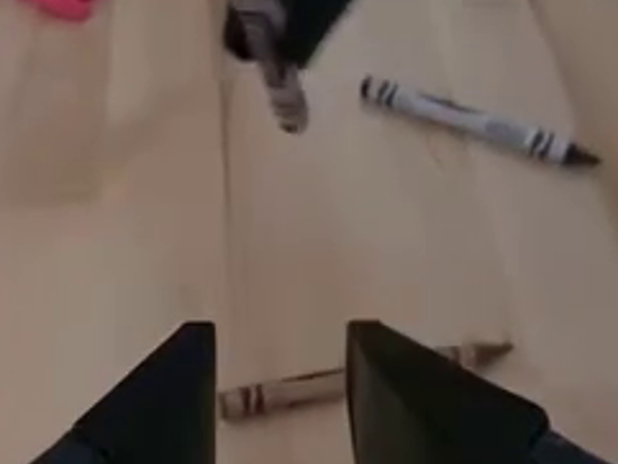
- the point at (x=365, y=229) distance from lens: 29.7cm
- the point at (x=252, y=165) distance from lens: 31.4cm
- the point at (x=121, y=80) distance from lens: 34.1cm
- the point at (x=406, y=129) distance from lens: 32.8cm
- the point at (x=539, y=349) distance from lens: 27.0cm
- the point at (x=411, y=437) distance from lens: 8.2cm
